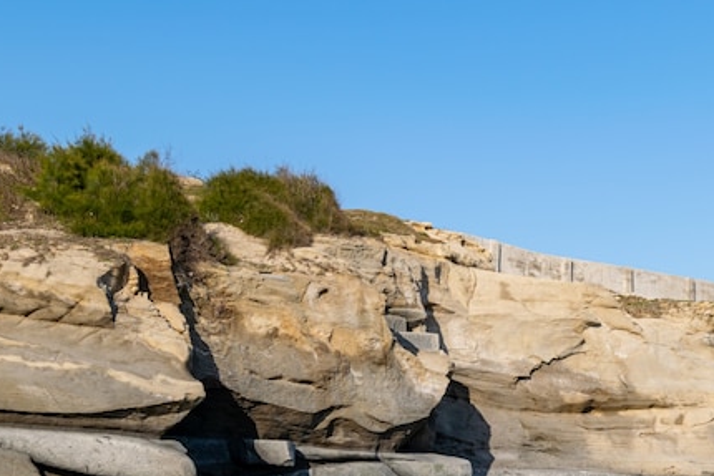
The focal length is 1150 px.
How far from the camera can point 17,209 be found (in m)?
16.6

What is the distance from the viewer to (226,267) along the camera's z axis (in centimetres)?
1745

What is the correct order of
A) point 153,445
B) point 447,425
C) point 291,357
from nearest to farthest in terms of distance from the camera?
point 153,445, point 291,357, point 447,425

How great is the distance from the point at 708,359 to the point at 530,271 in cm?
464

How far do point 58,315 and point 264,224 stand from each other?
5.31 m

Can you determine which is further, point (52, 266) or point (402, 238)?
point (402, 238)

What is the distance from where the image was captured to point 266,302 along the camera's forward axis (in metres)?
17.2

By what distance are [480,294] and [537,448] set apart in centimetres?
314

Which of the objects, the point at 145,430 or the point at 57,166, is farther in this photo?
the point at 57,166

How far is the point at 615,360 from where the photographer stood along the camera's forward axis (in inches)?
877

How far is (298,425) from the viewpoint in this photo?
55.0ft

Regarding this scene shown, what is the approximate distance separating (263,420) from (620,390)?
823cm

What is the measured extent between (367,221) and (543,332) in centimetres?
436

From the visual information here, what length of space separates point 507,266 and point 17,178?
11911 millimetres

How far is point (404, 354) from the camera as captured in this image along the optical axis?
1787 centimetres

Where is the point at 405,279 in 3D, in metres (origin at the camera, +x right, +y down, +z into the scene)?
(0.87, 0.74, 20.42)

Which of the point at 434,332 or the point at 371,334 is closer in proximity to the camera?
the point at 371,334

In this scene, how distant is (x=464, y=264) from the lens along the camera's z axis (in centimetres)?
2330

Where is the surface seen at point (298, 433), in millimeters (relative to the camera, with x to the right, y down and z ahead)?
(-872, 2898, 16896)

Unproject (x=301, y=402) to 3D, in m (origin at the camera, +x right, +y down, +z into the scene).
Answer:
(-0.81, 2.39, 16.62)

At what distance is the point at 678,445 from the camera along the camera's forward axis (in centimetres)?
2185

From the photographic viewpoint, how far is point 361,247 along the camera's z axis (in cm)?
2002

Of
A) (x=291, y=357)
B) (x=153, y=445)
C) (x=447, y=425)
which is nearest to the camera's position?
(x=153, y=445)
